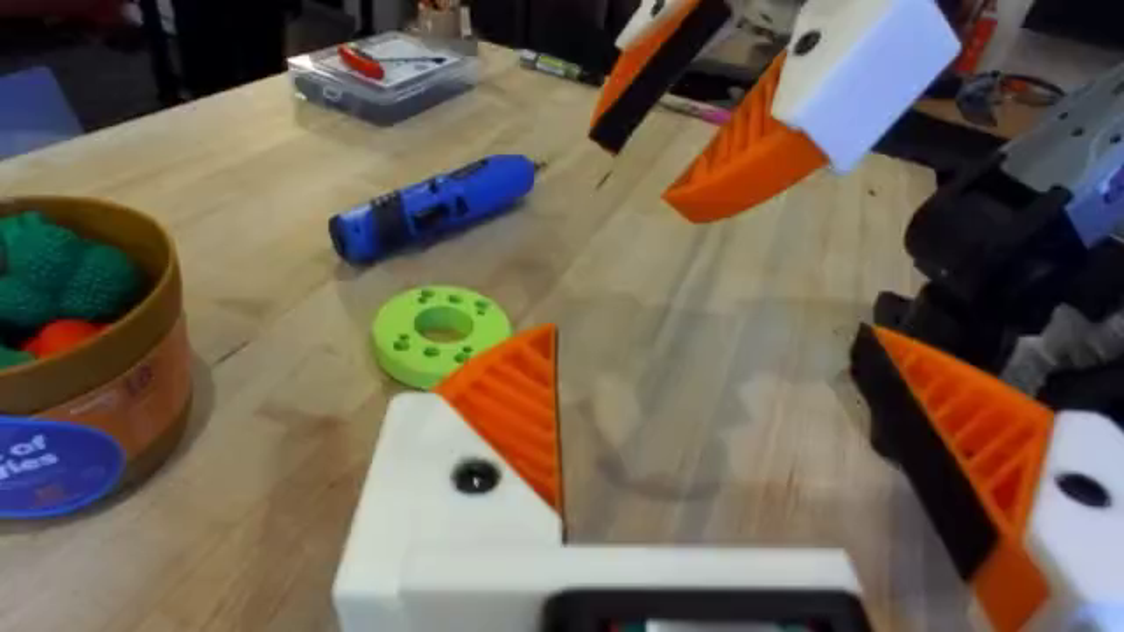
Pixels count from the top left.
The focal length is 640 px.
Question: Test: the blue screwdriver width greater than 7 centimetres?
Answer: no

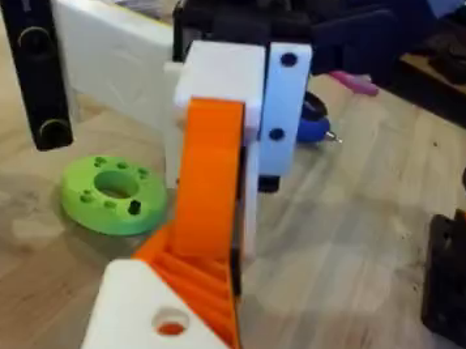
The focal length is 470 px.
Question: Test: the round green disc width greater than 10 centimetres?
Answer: no

